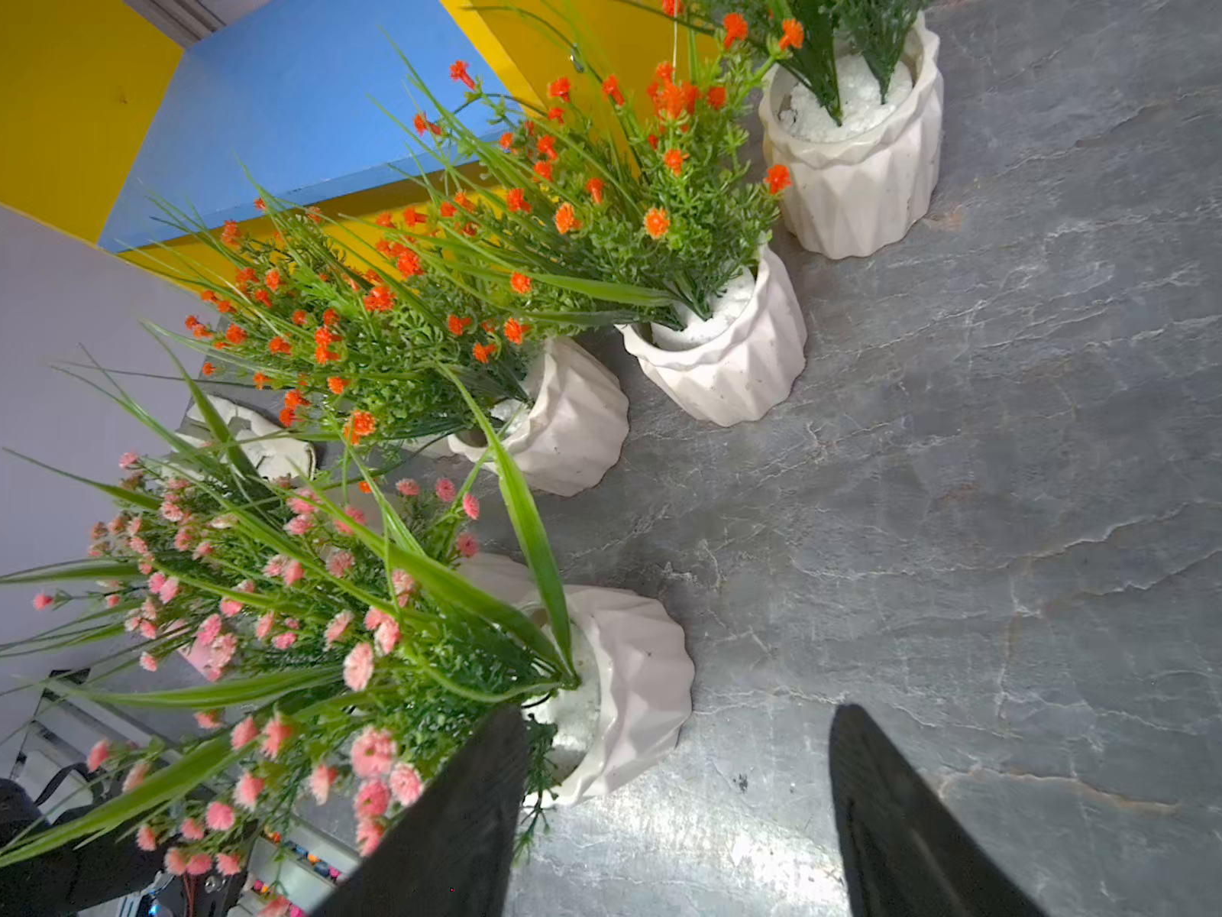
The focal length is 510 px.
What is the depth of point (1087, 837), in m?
0.202
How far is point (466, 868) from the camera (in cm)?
7.9
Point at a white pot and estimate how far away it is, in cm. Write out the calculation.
Pixel: (726, 380)
Edges: (661, 387), (800, 310)
Size in the image = √((800 − 661)² + (387 − 310)²) = 159 px
Physical size ≈ 8.0 cm
Depth = focal length × physical size ÷ size in the image = 510 × 8.0 ÷ 159 = 25.7 cm
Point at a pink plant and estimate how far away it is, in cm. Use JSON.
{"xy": [375, 750], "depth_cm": 12.3}
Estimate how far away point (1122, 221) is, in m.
0.255
